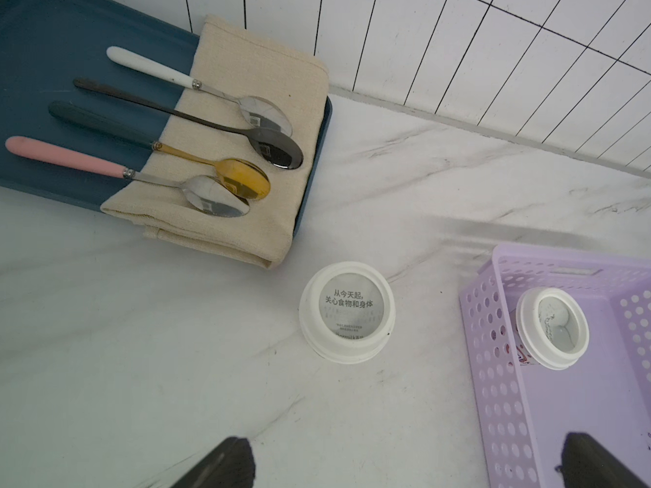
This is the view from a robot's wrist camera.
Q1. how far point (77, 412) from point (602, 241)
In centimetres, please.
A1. 61.3

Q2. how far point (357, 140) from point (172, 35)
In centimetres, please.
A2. 22.4

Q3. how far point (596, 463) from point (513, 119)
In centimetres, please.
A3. 52.5

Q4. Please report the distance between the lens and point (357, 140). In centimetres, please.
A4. 41.4

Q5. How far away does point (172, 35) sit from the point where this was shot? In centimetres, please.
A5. 41.6

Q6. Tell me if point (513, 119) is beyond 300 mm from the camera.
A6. Yes.

